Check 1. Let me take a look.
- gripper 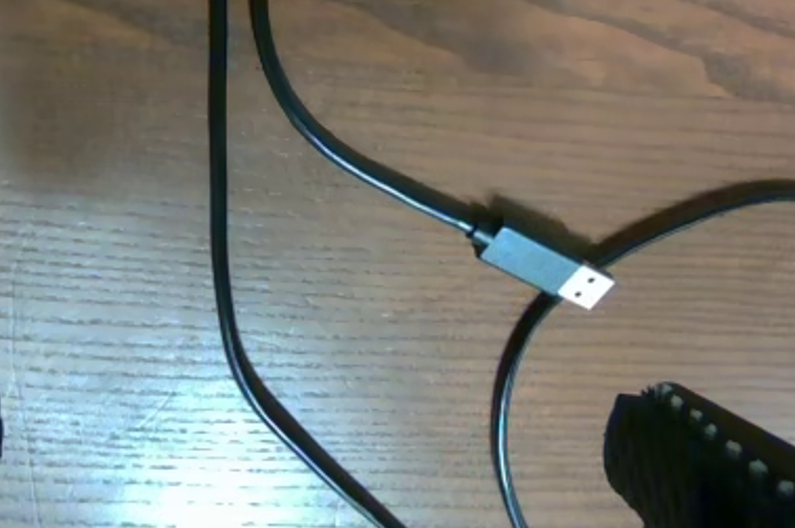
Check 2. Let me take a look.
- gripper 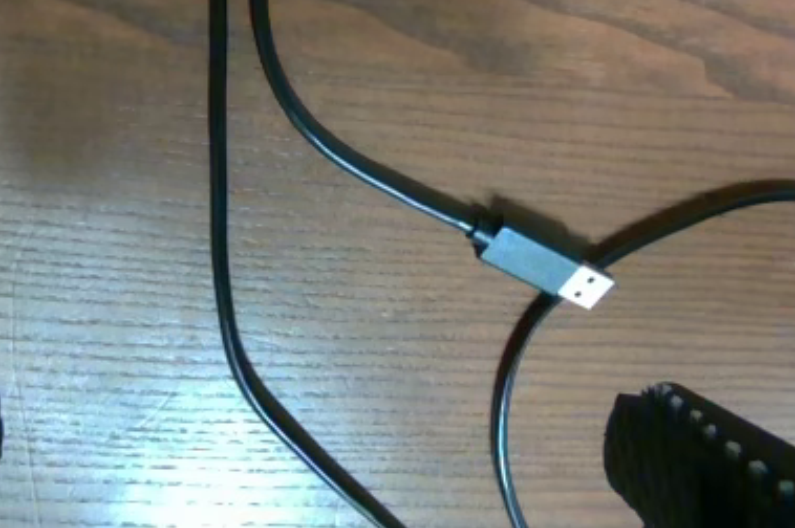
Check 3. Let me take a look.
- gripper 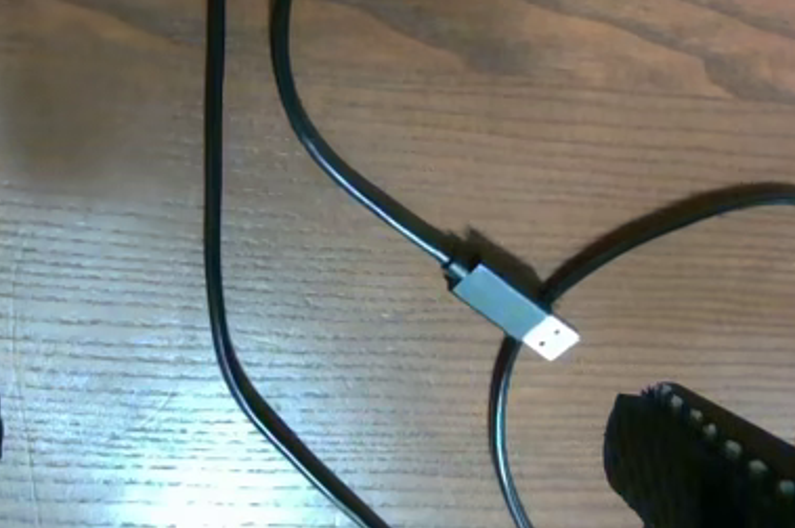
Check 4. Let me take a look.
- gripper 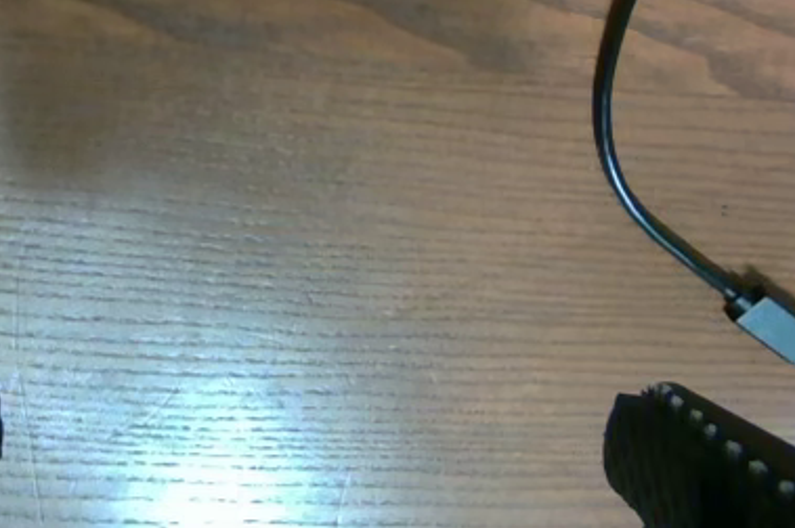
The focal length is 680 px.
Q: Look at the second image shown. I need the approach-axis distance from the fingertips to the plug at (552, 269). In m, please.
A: 0.095 m.
